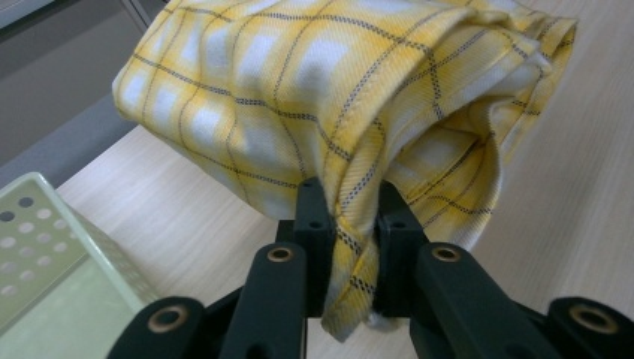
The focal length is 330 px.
farther from camera: the pale green perforated basket located at (38,247) or the yellow checked cloth located at (314,90)?
The pale green perforated basket, it's more distant.
Where along the depth axis is the spot at pixel (208,253), counting from the camera? Measure in centimeters.
It's about 25.8 cm away.
Camera distance of the spot at pixel (304,214)? Measure in centimeters.
The depth is 8.3 cm.
Checking: how far is the spot at pixel (528,295) from my camera right now? Measure in centimeters.
Maybe 18.0 cm.
